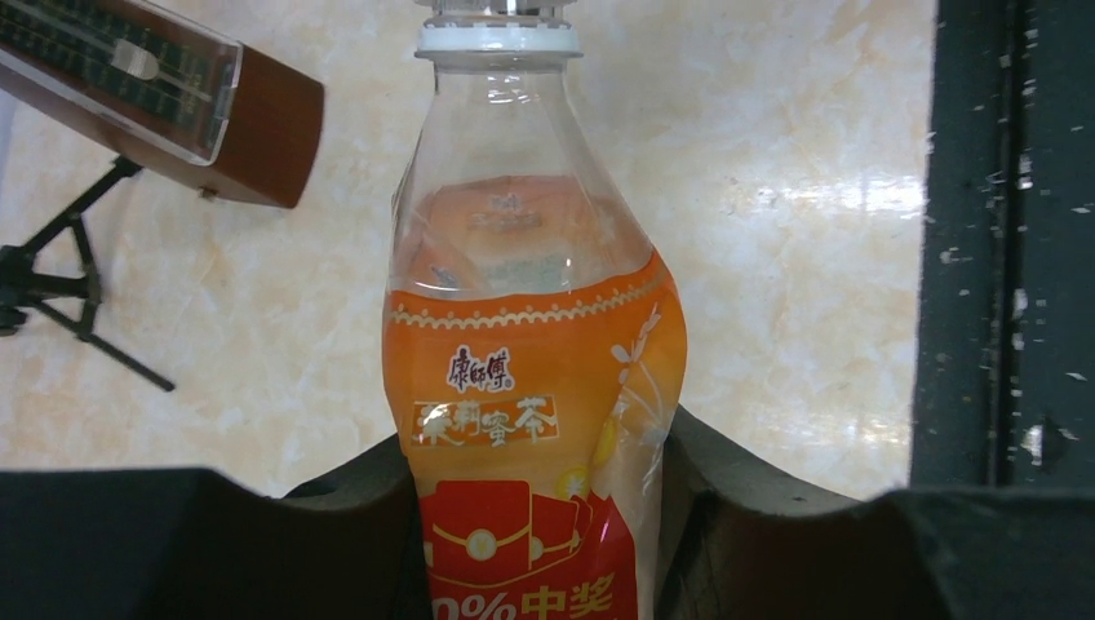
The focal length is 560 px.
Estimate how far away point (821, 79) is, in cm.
30.0
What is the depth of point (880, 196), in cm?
28.6
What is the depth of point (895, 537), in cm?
4.1
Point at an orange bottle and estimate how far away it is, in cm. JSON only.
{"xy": [537, 342], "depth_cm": 8.4}
